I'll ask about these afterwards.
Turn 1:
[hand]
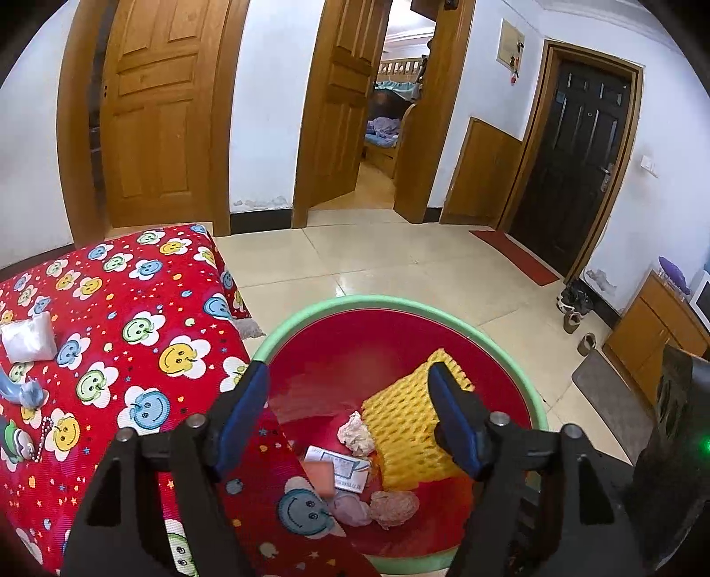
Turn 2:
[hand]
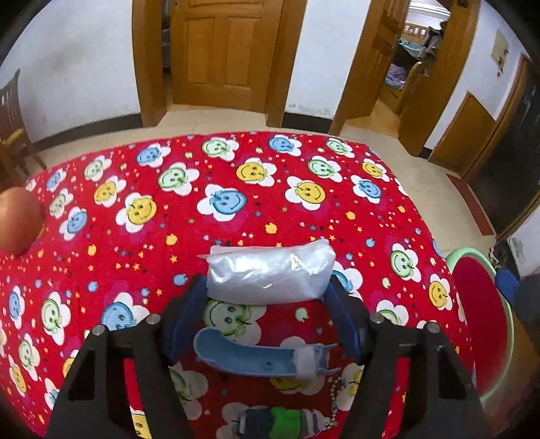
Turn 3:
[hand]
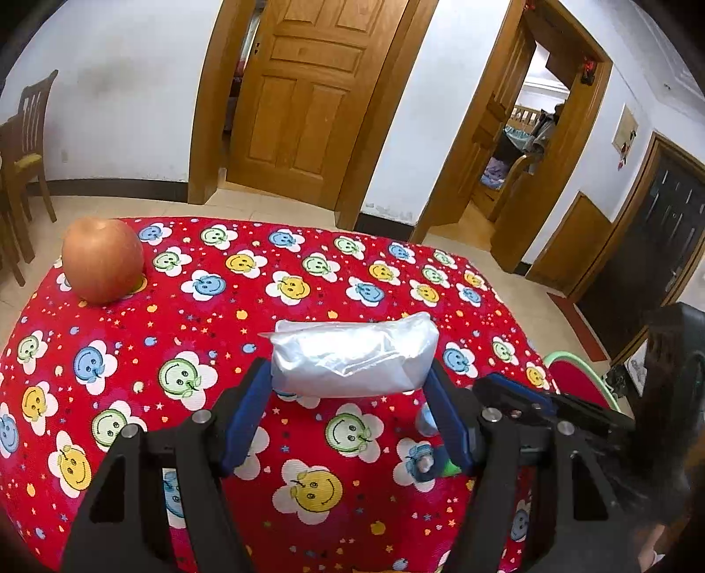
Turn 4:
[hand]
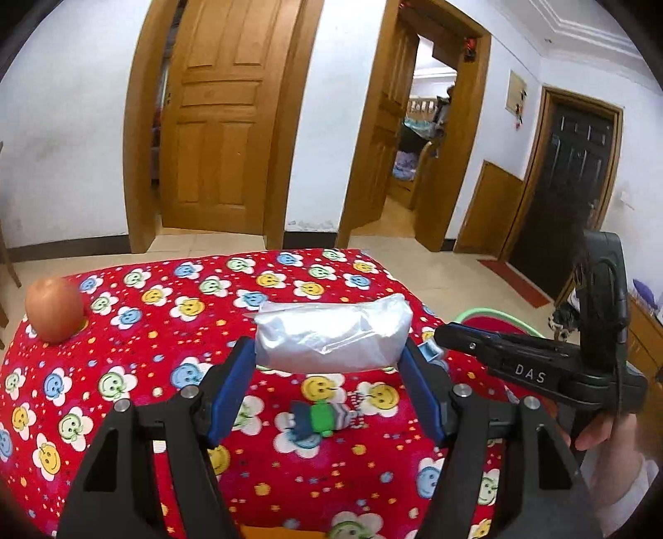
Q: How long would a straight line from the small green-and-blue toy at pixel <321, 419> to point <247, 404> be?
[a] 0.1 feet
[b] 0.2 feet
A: b
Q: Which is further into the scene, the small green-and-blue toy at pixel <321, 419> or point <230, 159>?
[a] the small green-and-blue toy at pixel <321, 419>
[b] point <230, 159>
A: b
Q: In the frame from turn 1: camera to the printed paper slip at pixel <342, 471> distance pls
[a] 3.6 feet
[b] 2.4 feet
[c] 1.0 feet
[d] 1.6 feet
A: c
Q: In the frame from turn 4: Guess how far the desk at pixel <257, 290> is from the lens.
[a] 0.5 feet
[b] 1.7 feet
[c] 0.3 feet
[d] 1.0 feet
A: d
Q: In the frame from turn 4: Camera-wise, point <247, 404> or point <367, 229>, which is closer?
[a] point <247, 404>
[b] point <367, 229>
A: a
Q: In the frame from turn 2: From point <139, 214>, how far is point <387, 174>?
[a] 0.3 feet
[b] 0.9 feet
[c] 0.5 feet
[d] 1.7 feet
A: b
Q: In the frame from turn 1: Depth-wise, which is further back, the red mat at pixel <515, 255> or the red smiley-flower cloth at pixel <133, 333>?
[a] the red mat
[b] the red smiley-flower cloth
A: a
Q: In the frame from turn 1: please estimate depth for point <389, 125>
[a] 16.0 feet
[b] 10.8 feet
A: b
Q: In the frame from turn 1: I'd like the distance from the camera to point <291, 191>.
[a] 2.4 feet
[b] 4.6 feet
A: b
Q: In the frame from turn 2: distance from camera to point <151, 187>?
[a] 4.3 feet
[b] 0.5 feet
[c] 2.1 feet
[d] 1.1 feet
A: b
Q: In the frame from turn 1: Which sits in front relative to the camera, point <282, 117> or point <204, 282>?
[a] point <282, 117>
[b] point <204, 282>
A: b
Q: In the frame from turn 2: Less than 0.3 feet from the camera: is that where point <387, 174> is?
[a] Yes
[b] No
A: b
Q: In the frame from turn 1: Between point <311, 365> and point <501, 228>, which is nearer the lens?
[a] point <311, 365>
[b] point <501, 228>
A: a
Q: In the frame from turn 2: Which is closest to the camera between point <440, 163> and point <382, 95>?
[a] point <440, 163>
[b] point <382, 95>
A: a
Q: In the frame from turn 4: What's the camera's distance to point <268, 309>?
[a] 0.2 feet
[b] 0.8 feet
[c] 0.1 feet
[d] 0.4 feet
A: d
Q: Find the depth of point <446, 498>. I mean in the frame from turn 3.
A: 0.4 feet
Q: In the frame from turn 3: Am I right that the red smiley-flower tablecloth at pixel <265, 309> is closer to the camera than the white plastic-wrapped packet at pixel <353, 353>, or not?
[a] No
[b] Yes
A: a
